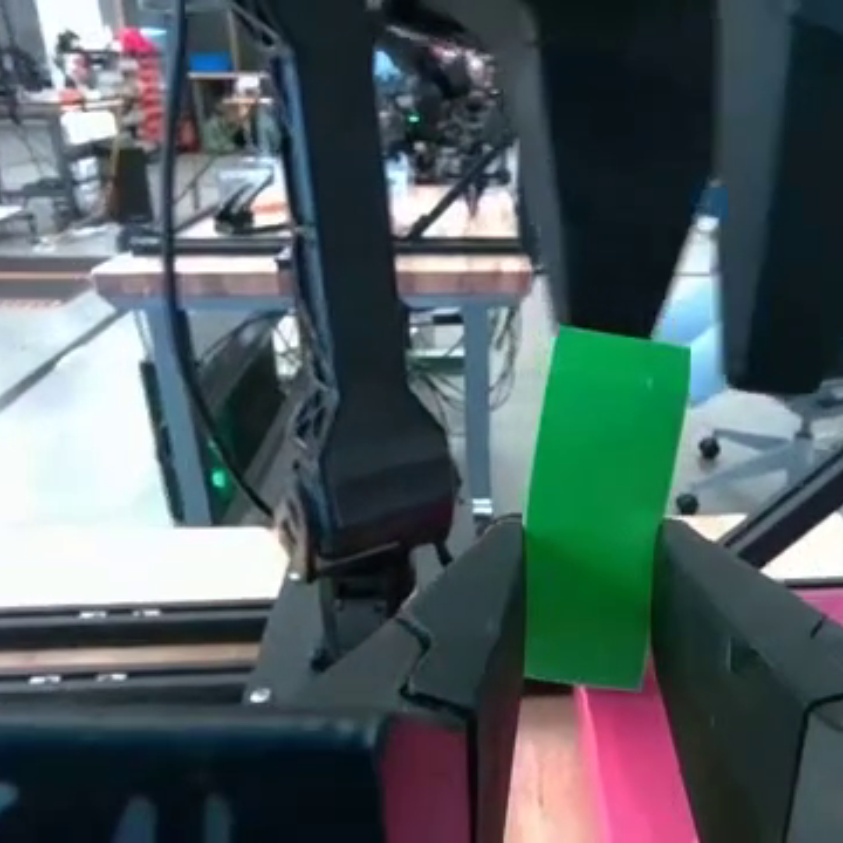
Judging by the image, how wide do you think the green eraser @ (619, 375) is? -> Roughly 1.7 cm
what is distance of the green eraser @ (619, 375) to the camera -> Roughly 9.4 cm
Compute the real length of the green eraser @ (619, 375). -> Roughly 4.5 cm
